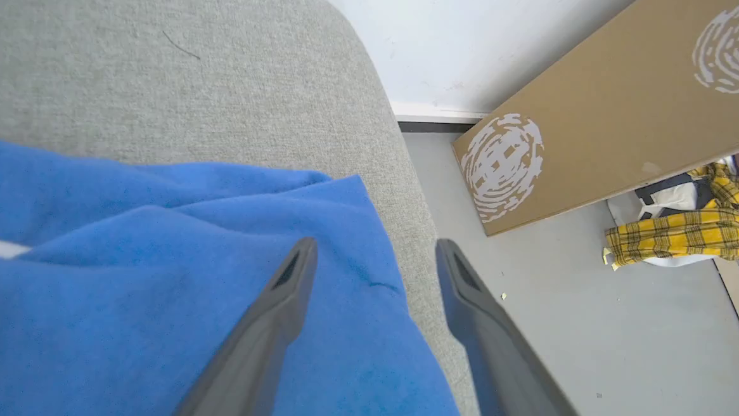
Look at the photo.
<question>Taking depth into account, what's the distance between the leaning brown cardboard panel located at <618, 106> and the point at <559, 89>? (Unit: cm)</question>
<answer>10.2</answer>
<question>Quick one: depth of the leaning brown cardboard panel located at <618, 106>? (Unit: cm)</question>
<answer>46.6</answer>
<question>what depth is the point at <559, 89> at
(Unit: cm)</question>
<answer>53.8</answer>
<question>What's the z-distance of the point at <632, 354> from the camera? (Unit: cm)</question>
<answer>82.1</answer>
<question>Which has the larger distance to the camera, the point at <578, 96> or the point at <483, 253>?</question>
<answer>point at <483, 253></answer>
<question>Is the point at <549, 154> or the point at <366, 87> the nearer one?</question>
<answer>point at <366, 87></answer>
